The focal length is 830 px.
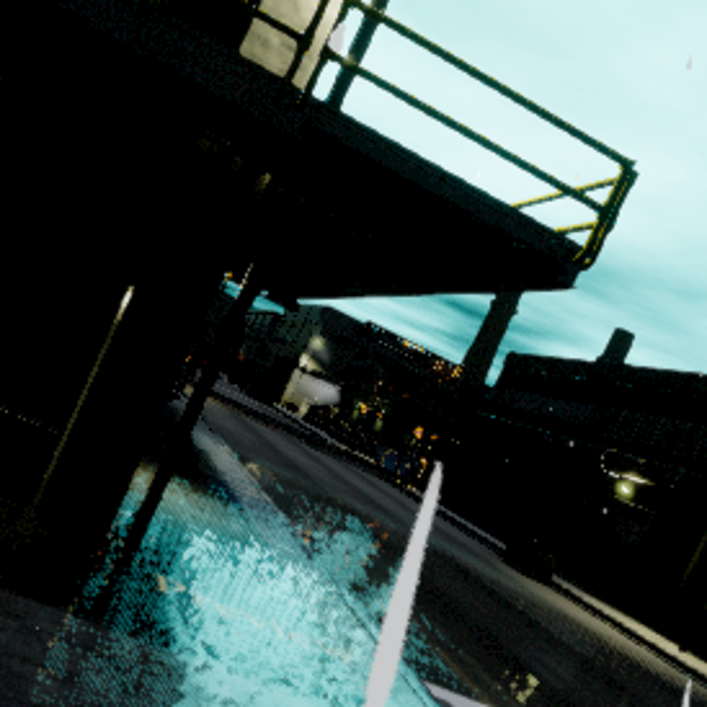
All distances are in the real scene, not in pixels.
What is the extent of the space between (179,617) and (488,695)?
6.03 m

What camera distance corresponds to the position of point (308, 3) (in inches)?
408

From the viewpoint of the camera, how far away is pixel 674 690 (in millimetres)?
21779

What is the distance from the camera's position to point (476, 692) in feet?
39.3

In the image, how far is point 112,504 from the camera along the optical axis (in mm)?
9966

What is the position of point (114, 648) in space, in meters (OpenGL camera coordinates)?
(-2.05, -2.54, -6.64)

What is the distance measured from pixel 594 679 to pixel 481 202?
43.9ft

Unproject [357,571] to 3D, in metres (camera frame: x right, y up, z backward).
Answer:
(0.01, -4.70, -17.19)

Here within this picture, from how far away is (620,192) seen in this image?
8501 millimetres

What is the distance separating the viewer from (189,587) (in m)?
9.44

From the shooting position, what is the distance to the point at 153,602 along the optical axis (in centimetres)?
828

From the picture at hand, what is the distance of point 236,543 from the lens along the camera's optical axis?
13.0 metres

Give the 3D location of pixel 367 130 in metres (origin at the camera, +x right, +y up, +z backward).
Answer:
(0.07, 1.94, -7.68)

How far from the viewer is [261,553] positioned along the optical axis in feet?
43.2
